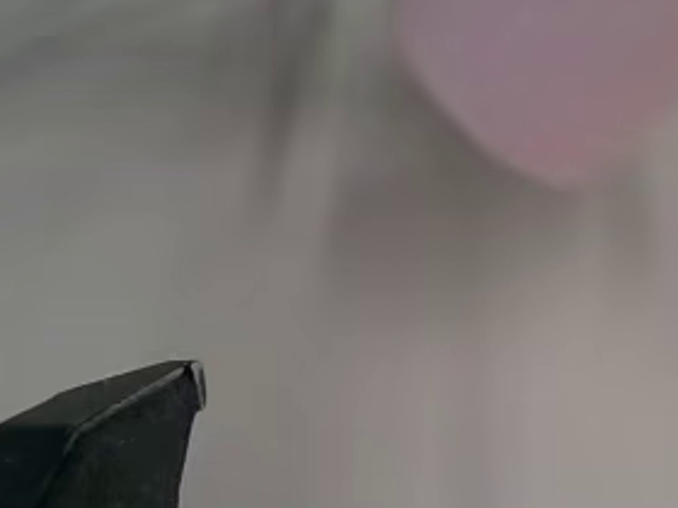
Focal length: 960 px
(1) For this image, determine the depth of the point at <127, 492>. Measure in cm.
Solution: 8.5 cm.
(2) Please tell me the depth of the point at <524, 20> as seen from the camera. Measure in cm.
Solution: 21.0 cm.
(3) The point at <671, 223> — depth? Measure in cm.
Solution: 31.2 cm.
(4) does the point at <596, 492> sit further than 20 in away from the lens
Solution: No.
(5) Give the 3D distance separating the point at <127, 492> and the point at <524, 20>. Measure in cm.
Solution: 15.6 cm.
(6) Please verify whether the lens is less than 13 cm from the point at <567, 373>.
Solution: No.
